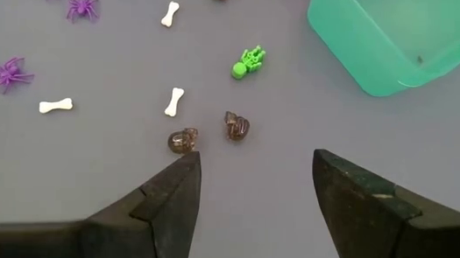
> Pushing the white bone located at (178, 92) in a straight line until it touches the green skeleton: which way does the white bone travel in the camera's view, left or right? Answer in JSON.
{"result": "right"}
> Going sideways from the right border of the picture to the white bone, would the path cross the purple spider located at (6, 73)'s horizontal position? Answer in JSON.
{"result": "no"}
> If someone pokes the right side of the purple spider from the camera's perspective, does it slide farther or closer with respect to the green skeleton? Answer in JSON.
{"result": "farther"}
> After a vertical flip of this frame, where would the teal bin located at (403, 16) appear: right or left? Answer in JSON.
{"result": "right"}
